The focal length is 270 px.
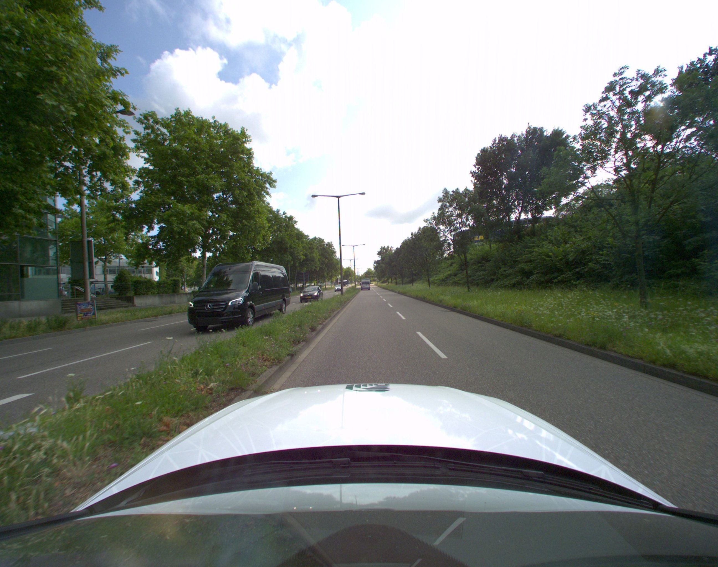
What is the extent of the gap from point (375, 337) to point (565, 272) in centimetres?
1433

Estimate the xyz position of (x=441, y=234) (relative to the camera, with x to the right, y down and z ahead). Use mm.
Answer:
(6753, -4120, 23501)

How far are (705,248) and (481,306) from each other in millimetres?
8306

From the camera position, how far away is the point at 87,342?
8980 millimetres

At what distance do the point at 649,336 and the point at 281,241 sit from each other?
3581 cm

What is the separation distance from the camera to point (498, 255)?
2550 cm

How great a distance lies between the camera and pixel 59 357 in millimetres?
6632

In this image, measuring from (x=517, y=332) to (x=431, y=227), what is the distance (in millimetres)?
19195

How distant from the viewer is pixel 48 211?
12174 millimetres

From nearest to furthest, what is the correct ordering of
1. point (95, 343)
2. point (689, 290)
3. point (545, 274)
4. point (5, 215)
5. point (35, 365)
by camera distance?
1. point (35, 365)
2. point (95, 343)
3. point (689, 290)
4. point (5, 215)
5. point (545, 274)

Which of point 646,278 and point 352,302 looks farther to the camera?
point 352,302

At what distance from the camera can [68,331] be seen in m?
11.2

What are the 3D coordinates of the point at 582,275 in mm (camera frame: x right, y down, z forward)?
(12131, -363, 14932)

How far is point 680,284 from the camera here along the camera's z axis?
972 cm

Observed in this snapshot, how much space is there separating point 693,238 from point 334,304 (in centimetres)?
1514

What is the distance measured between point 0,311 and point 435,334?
1662 centimetres

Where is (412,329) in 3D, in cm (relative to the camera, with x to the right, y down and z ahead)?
(157, 154, 875)

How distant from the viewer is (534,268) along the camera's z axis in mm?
18248

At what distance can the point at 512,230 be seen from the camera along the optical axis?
26072mm

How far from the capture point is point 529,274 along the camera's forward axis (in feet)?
61.9

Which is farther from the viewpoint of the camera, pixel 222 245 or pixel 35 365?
pixel 222 245

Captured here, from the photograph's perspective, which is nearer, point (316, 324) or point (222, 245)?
point (316, 324)

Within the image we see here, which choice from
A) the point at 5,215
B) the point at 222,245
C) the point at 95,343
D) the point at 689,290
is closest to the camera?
the point at 95,343
